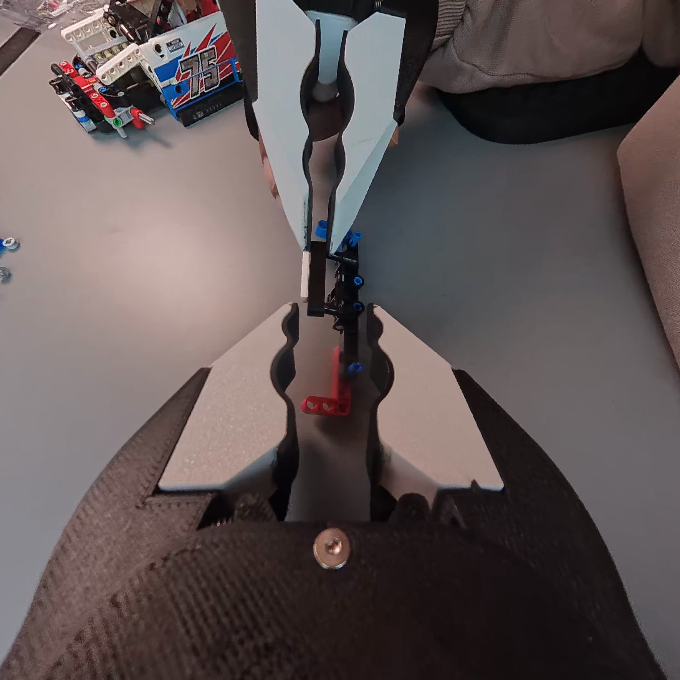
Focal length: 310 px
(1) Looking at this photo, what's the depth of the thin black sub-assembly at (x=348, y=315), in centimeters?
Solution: Roughly 14.9 cm from the viewpoint.
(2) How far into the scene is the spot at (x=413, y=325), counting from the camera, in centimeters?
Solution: About 18.0 cm from the camera.
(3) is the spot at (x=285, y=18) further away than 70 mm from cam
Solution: Yes.
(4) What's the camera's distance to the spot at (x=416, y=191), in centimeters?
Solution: That's 22.4 cm.
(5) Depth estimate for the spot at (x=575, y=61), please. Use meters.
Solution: Maybe 0.220 m.
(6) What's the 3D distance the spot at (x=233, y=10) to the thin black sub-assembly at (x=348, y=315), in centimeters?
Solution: Around 13.3 cm.
